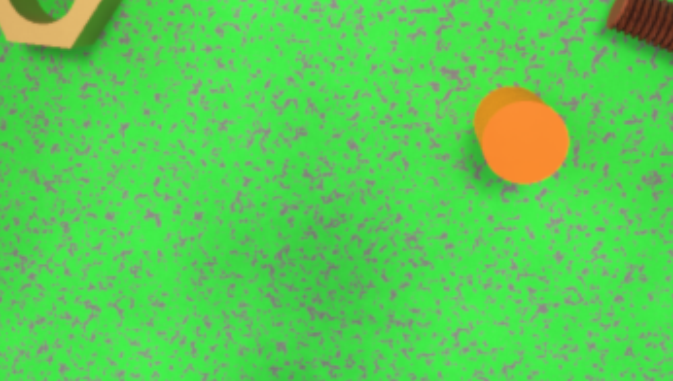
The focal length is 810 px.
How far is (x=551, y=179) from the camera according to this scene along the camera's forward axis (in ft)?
0.61

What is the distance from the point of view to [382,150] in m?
0.19

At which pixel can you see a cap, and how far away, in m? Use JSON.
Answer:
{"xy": [520, 135], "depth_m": 0.158}

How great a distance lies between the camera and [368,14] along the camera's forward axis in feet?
0.59

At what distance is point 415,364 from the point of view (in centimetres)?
20.0

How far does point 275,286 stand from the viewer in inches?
7.84

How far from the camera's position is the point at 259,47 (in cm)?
18.6
